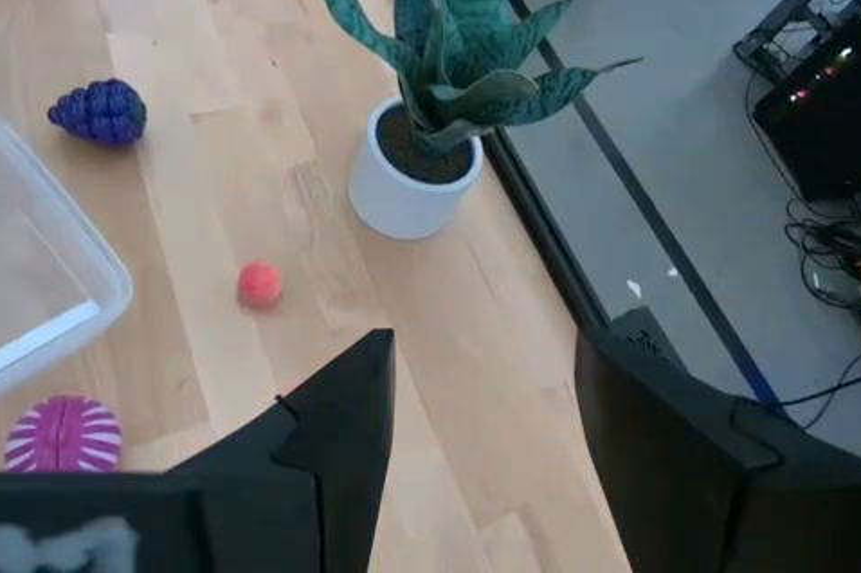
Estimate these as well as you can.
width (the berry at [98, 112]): 0.043 m
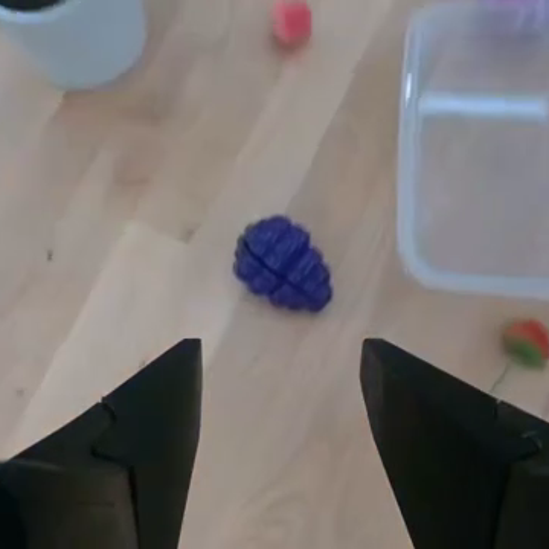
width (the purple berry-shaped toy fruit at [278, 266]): 0.042 m
